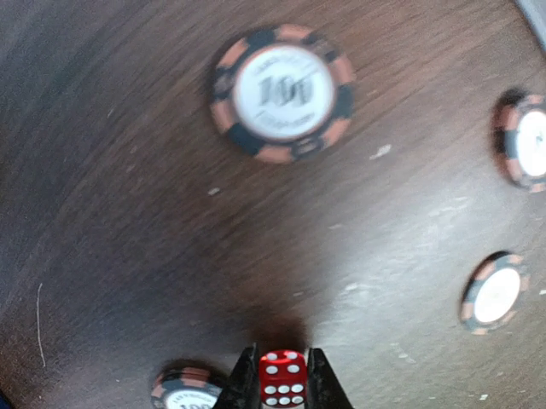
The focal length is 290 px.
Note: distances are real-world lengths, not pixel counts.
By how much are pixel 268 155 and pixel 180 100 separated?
0.033 metres

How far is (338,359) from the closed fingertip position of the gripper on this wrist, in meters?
0.024

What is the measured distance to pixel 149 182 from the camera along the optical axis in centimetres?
8.4

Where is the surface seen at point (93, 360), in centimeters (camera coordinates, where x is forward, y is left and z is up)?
(9.9, 8.4, -6.6)

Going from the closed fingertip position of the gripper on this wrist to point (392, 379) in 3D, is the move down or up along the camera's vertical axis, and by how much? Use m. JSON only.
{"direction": "down", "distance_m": 0.022}

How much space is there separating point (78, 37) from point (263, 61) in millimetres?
70

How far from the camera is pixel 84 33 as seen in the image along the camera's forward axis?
0.071m

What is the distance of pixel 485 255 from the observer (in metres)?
0.097

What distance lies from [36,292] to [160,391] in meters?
0.069

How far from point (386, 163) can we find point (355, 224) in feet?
0.073

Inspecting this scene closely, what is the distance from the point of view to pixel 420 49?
79 millimetres

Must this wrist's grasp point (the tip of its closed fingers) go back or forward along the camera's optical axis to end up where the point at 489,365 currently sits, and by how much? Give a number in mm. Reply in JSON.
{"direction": "forward", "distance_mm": 19}

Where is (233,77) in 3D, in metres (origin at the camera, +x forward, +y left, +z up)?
(0.073, 0.013, 0.038)

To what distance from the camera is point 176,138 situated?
82mm

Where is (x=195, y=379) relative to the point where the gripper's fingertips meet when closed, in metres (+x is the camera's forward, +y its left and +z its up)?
(0.002, 0.034, -0.012)

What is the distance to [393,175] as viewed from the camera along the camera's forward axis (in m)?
0.088

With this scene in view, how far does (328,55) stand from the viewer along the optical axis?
0.240 ft

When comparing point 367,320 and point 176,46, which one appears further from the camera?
point 367,320

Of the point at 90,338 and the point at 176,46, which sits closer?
the point at 176,46

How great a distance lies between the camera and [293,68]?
0.241ft

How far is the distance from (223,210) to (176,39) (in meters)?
0.058

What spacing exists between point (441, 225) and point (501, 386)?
0.132 meters

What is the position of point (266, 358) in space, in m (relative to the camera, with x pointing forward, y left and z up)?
(0.087, 0.005, -0.048)

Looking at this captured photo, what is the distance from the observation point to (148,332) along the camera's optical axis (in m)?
0.096
